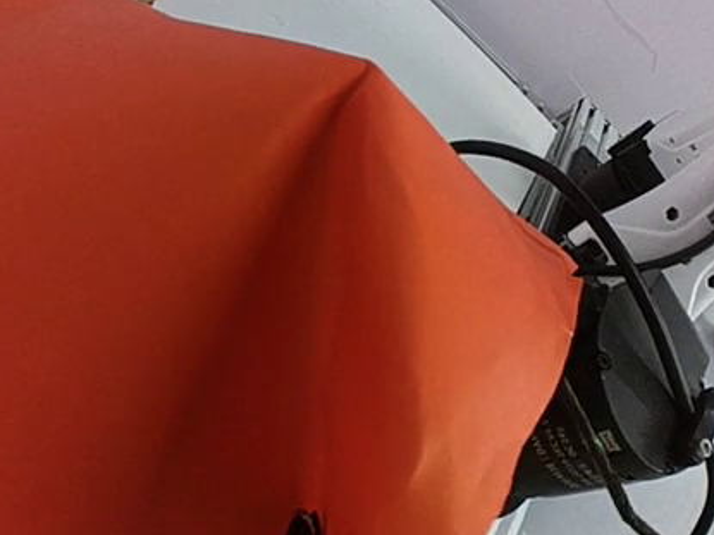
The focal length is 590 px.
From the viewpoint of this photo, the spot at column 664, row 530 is 47.9 centimeters away.
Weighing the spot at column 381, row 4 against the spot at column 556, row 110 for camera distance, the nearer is the spot at column 381, row 4.
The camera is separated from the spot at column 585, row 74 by 67.8 centimeters.
